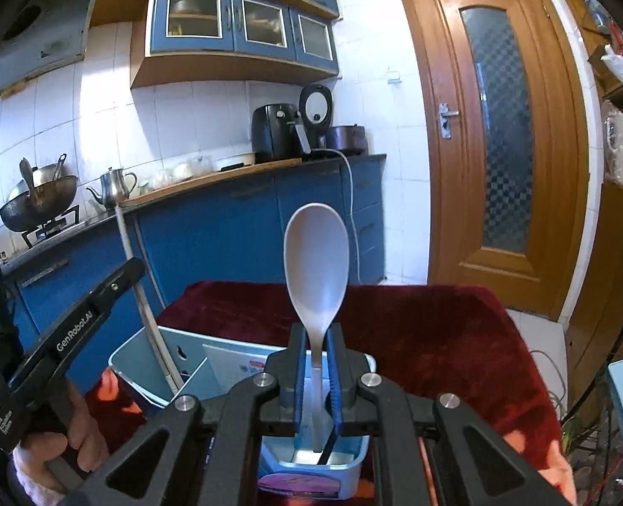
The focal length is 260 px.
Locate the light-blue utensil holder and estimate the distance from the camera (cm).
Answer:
[145, 352], 18.2 cm

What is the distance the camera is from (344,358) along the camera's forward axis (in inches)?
3.60

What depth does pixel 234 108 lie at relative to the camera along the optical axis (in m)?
1.169

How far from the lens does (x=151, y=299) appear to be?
0.589 m

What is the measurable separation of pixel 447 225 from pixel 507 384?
3.876 ft

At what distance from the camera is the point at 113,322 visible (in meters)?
0.506

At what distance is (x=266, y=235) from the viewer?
863 millimetres

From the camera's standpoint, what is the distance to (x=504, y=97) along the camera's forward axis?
2.516 ft

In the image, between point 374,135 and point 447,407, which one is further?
point 374,135

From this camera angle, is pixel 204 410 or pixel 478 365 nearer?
pixel 204 410

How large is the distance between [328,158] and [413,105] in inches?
22.76

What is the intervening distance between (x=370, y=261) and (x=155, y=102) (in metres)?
1.399

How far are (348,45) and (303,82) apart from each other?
1.236 ft

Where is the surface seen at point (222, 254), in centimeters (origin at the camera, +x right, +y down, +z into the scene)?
(-26.8, 0.4, 74.4)

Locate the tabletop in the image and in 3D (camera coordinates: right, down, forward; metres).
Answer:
[439, 331], at (0.166, 0.100, 0.292)

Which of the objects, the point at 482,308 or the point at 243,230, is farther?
the point at 243,230

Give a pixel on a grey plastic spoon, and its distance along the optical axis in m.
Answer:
[316,264], 0.121 m

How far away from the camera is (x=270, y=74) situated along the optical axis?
113.9 cm

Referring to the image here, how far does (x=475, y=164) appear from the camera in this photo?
1.002 m

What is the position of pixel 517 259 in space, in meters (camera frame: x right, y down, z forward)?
(1.040, 0.020, 0.993)
